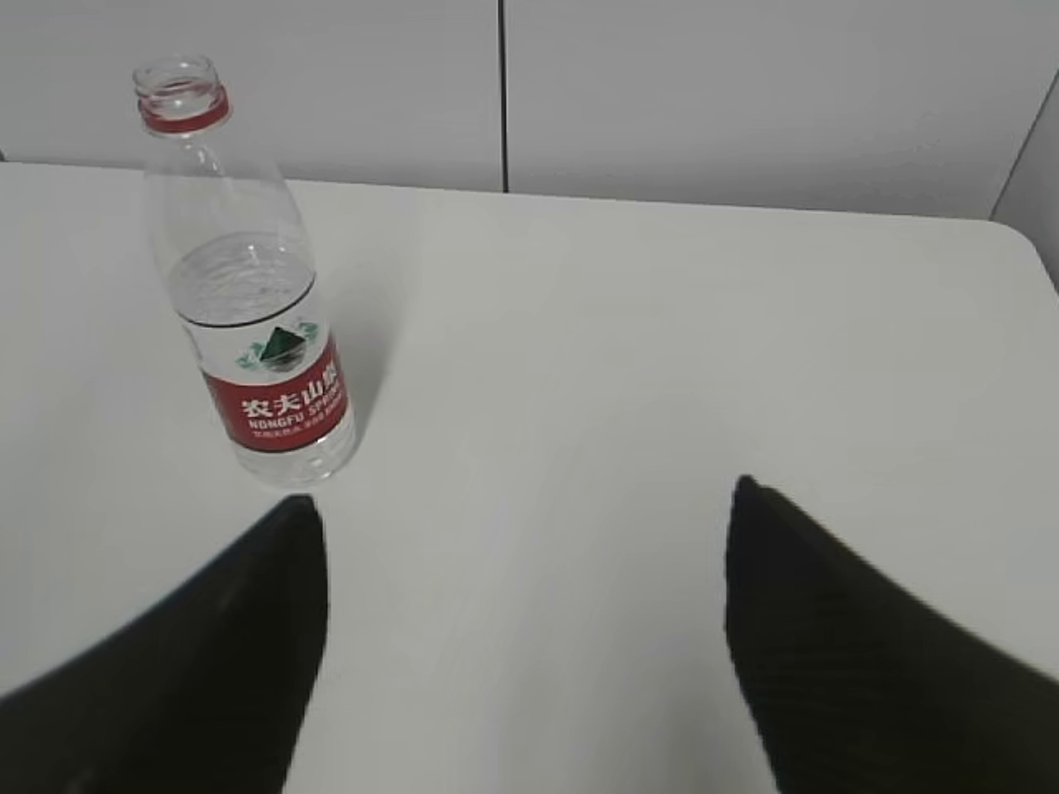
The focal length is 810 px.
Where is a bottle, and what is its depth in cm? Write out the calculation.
Pixel: (250, 298)
Edge pixels: (169, 296), (310, 249)
Size in pixels = sqrt((310 - 169)**2 + (296 - 249)**2) = 149 px
Physical size ~ 6.2 cm
Depth = focal length * physical size / size in pixels = 810 * 6.2 / 149 = 33.7 cm
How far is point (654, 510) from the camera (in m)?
0.435
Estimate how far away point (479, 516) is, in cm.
43.3
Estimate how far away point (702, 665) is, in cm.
37.8
